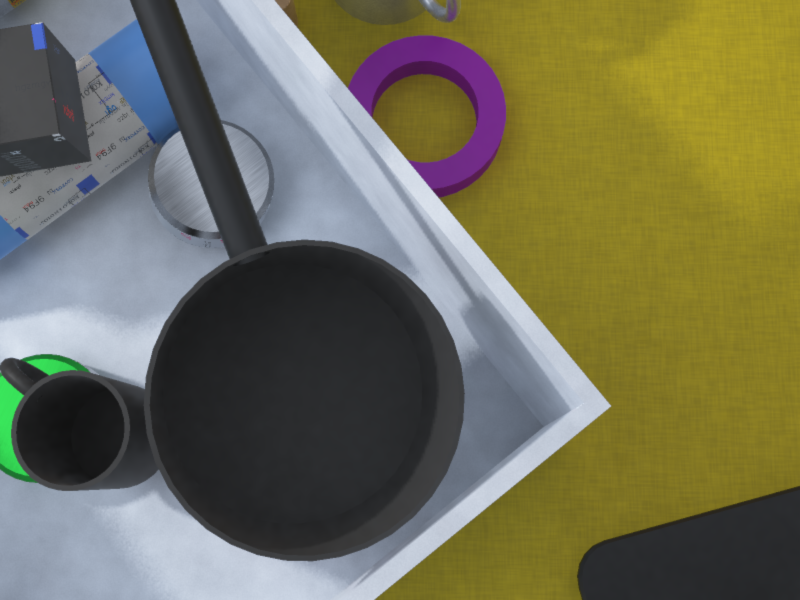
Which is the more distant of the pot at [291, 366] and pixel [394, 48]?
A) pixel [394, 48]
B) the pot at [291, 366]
A
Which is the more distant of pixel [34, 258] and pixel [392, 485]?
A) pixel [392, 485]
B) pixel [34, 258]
B
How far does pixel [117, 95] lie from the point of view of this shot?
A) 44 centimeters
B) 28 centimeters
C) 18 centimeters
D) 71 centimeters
D
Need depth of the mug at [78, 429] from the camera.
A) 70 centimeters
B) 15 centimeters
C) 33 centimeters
A
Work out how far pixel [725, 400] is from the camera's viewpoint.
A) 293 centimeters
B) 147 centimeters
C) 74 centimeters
C
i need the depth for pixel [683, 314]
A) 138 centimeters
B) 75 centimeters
B
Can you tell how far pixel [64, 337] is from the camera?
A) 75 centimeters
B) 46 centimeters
A
